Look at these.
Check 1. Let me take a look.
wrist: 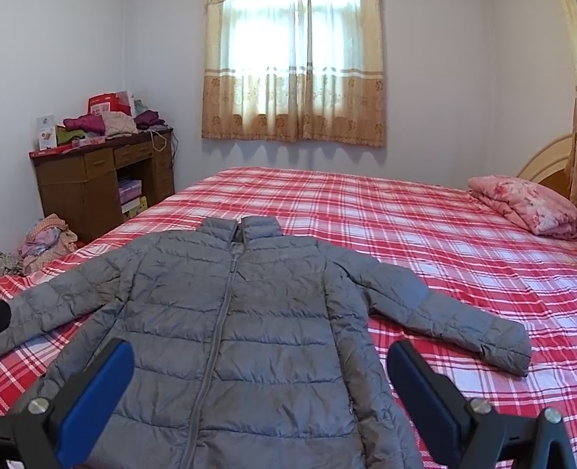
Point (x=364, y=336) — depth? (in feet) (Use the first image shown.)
1.3 ft
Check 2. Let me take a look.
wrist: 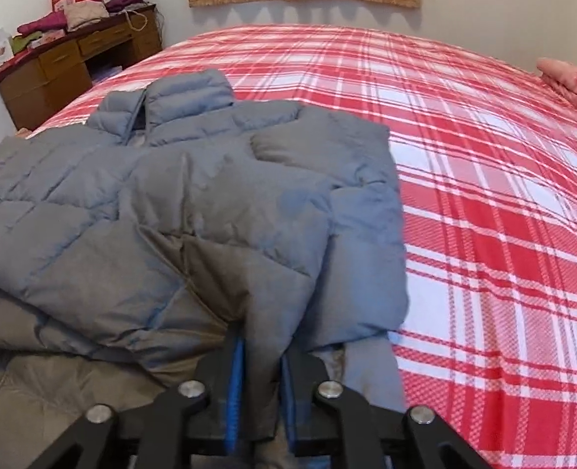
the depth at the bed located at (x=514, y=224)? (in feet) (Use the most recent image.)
0.7 ft
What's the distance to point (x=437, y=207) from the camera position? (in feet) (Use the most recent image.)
0.7 ft
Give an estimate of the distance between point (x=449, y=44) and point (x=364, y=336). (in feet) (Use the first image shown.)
8.4 ft
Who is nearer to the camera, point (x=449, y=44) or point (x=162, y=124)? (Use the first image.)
point (x=449, y=44)
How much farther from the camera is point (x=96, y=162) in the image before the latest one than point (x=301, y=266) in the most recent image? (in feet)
5.0 ft
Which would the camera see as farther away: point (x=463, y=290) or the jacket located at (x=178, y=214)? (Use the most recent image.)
point (x=463, y=290)
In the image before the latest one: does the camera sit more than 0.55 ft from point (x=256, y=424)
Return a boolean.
true
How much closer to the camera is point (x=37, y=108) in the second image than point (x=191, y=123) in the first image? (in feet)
4.4 ft
